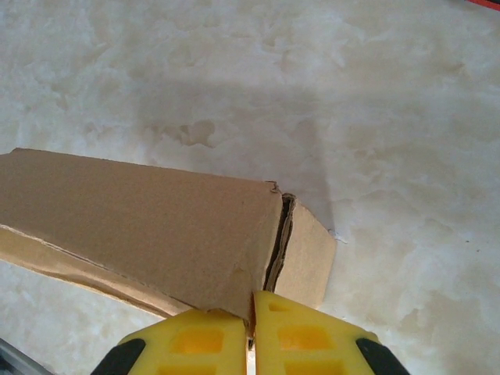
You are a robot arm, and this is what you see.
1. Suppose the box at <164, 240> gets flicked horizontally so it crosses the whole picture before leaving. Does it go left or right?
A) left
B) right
B
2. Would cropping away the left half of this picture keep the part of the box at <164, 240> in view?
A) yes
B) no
B
